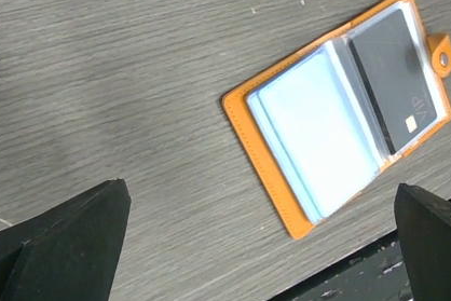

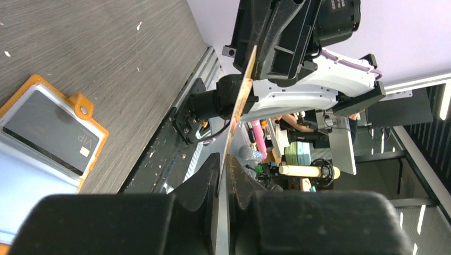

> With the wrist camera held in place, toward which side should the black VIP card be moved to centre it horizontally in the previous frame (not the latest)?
Left
